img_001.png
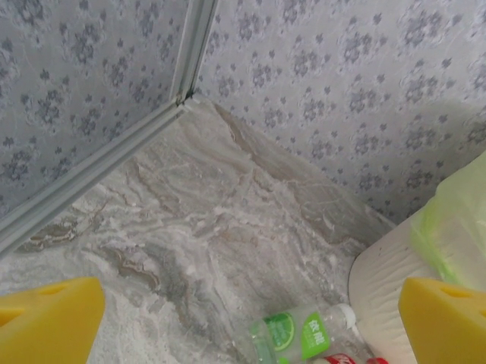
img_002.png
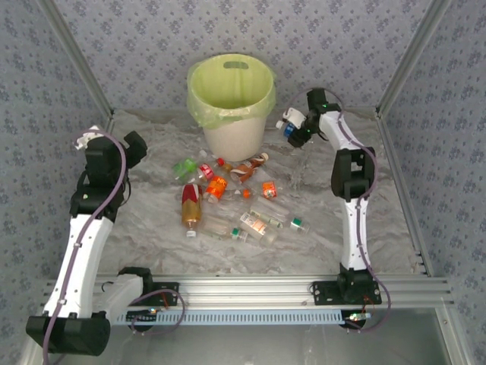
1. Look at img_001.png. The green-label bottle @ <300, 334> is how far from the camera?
It's 13.5 inches away.
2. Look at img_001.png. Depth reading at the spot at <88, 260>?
Approximately 14.3 inches.
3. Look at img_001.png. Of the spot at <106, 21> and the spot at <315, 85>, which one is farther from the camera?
The farther one is the spot at <315, 85>.
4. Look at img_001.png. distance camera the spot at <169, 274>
The depth is 15.3 inches.
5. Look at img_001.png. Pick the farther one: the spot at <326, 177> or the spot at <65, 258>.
The spot at <326, 177>.
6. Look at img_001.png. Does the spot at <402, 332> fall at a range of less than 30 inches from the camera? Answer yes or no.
yes
